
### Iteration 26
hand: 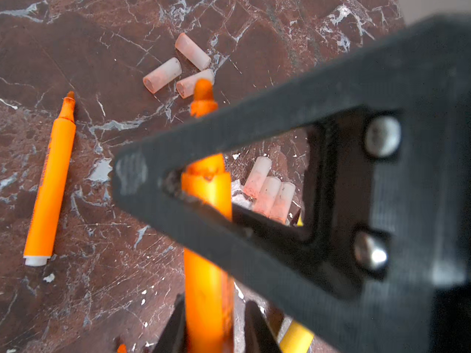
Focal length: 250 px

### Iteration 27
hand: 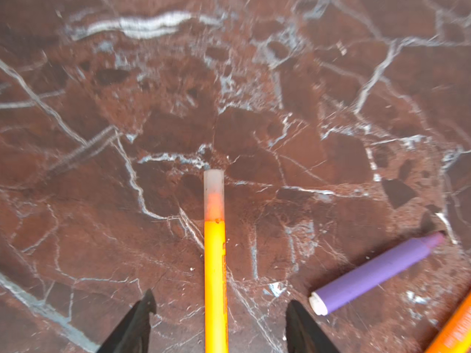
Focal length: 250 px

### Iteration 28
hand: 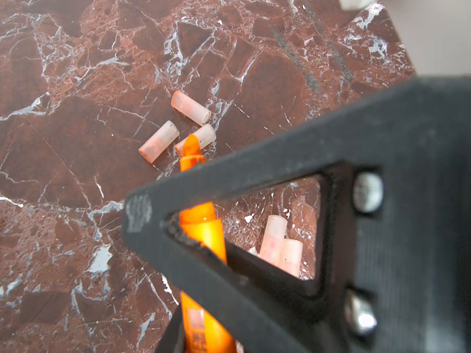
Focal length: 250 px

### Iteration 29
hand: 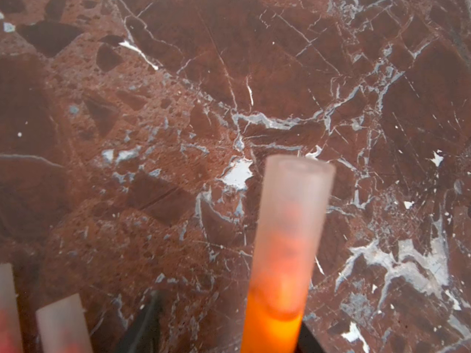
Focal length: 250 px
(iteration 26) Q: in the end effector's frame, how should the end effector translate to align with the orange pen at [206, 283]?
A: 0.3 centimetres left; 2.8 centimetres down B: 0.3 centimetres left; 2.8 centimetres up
B
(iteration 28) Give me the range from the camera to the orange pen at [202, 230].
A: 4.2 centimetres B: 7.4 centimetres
B
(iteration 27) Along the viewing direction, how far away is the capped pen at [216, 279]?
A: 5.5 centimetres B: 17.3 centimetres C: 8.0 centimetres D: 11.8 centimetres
B
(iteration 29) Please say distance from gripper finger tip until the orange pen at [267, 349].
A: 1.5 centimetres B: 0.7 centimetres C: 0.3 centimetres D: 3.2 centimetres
D
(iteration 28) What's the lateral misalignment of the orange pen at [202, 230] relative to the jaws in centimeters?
0.4 centimetres left
